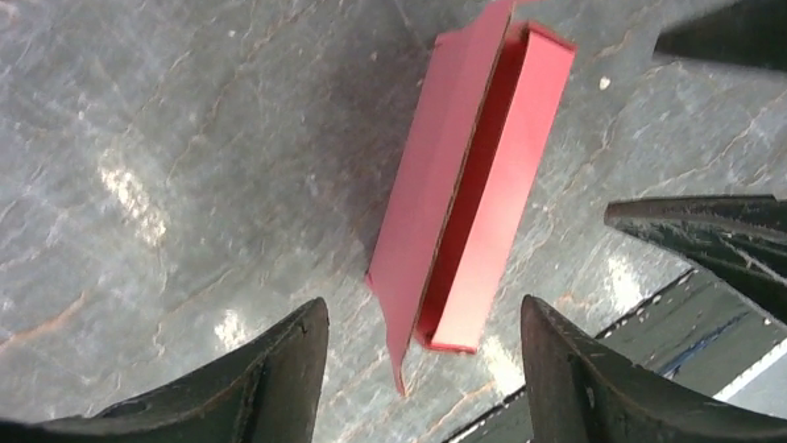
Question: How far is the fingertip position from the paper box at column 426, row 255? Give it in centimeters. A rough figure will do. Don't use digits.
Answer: four centimetres

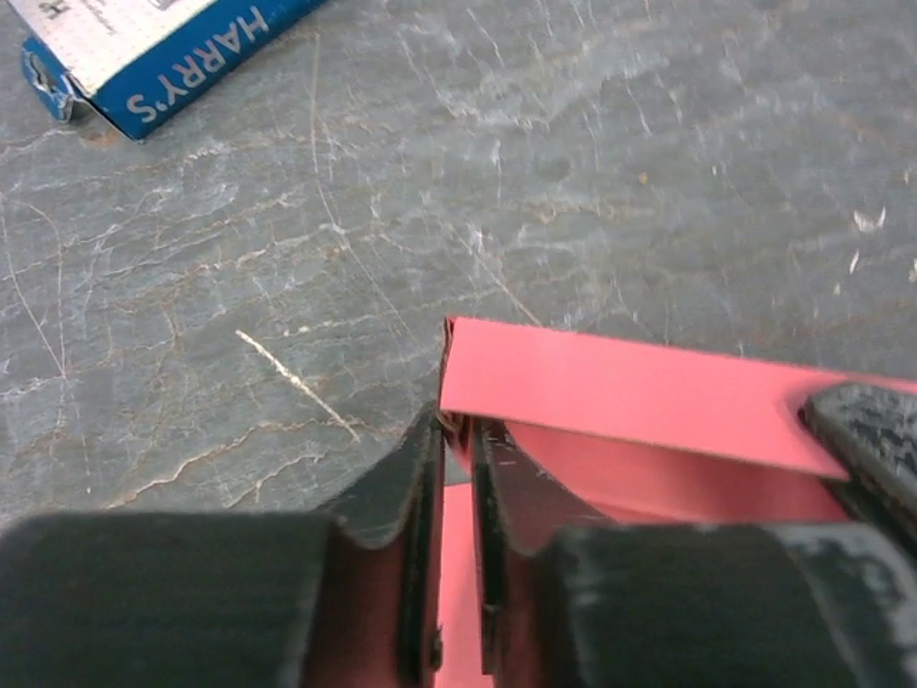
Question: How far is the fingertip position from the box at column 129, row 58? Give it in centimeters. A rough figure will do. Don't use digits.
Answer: twenty-two centimetres

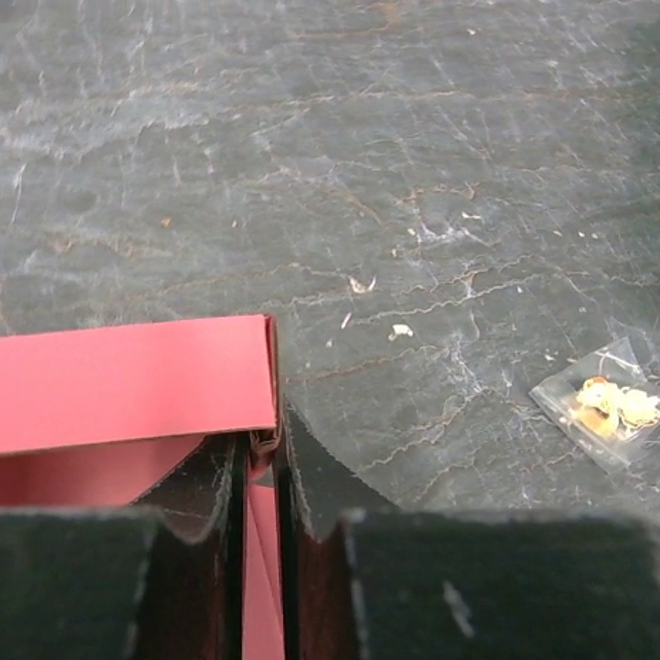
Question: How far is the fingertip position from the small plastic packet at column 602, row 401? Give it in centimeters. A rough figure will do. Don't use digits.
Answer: fourteen centimetres

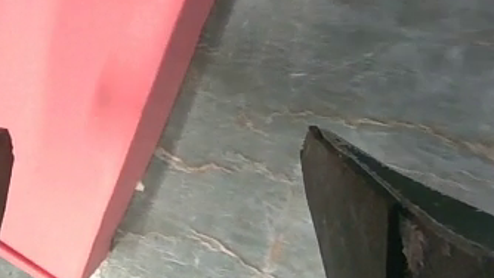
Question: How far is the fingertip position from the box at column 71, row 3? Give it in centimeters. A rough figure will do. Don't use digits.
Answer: five centimetres

